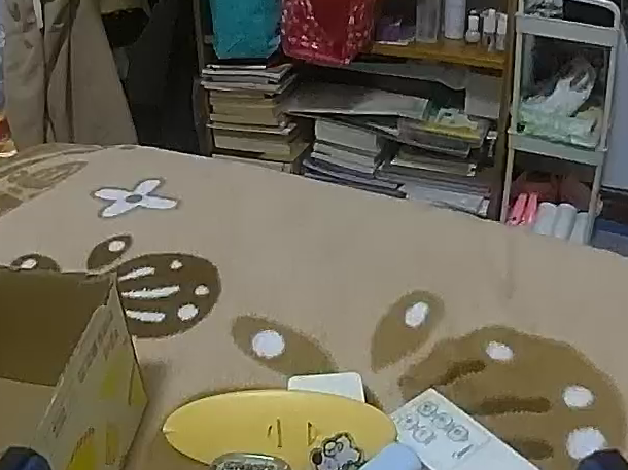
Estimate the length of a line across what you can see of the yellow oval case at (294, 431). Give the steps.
Actual size ≈ 14.2 cm
Opposite edges: (168, 416), (390, 443)
Apparent size = √((390 - 168)² + (443 - 416)²) = 224 px
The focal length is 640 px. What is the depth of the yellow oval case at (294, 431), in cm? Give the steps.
Distance = focal length · actual size / apparent size = 640 · 14.2 / 224 = 40.6 cm
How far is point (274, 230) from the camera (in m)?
0.62
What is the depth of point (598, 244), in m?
1.37
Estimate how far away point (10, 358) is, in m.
0.43
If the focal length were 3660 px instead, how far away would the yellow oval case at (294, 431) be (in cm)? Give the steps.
Distance = focal length · actual size / apparent size = 3660 · 14.2 / 224 = 232.0 cm
